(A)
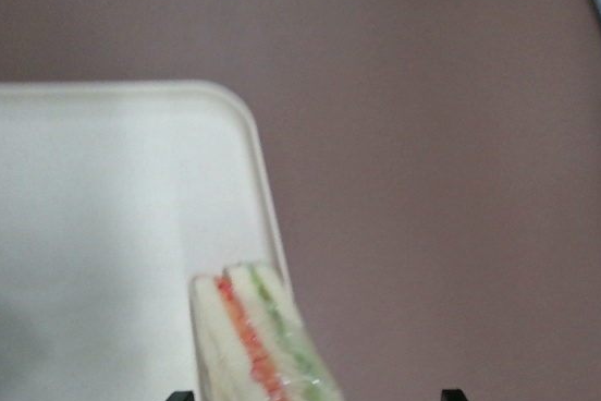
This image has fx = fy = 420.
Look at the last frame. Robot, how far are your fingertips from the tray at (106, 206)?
17.2 centimeters.

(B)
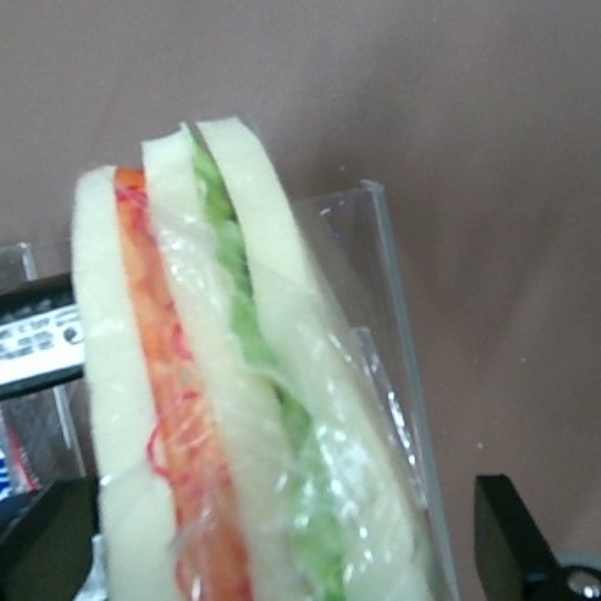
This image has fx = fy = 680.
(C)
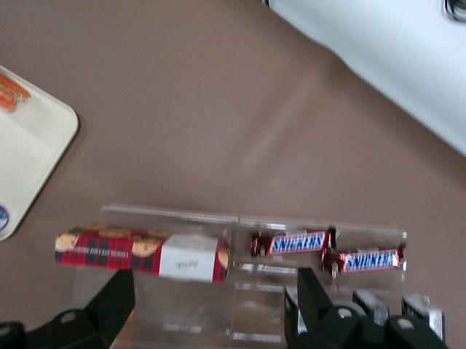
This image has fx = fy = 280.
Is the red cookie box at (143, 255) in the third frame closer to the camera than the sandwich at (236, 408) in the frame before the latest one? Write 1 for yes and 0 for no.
0

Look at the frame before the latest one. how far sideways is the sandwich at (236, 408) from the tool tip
Left by 0.7 centimeters.

